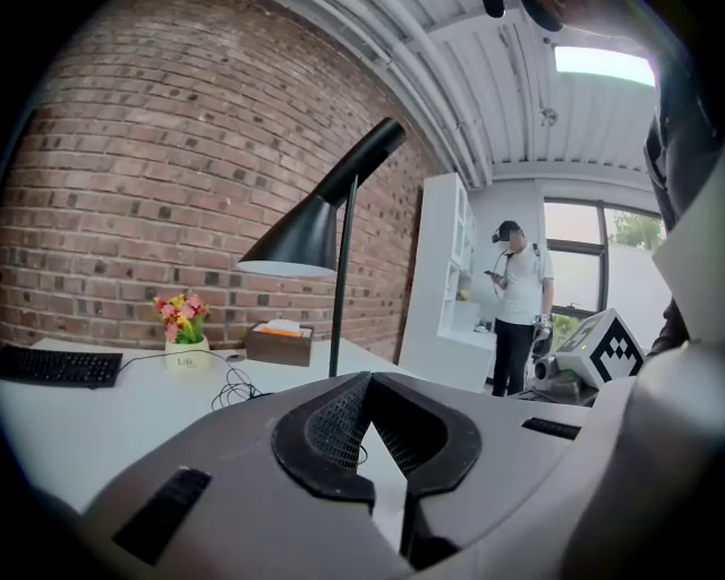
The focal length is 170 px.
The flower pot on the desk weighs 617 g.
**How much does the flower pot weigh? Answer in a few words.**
617 g

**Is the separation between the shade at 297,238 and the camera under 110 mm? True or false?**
false

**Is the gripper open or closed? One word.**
Open

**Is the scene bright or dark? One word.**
Bright

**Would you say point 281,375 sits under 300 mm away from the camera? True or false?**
false

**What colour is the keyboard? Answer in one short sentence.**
The keyboard is black.

